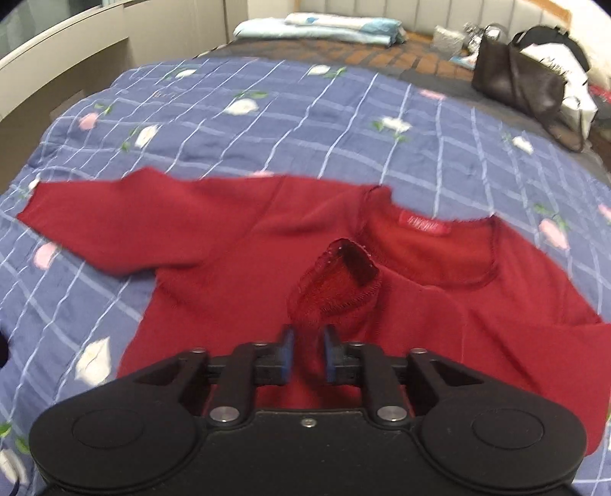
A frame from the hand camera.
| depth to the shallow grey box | not found |
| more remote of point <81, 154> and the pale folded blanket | the pale folded blanket |
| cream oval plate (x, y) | no cream oval plate in this image |
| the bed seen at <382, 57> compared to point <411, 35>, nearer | the bed seen at <382, 57> |
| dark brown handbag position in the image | <519, 84> |
